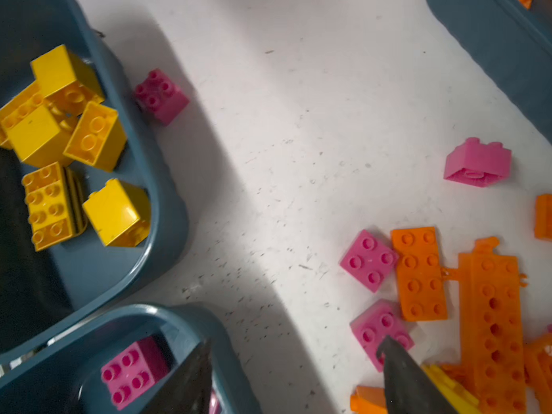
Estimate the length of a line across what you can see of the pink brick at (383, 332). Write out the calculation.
Actual size: about 3.4 cm
Opposite edges: (362, 347), (403, 320)
Apparent size = sqrt((403 - 362)^2 + (347 - 320)^2) = 49 px
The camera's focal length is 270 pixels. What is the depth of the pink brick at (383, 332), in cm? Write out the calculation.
Distance = focal length * actual size / apparent size = 270 * 3.4 / 49 = 18.7 cm
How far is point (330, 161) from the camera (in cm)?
23.0
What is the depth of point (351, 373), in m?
0.201
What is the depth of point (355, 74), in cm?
24.2
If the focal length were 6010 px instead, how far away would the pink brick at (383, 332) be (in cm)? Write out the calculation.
Distance = focal length * actual size / apparent size = 6010 * 3.4 / 49 = 417.0 cm
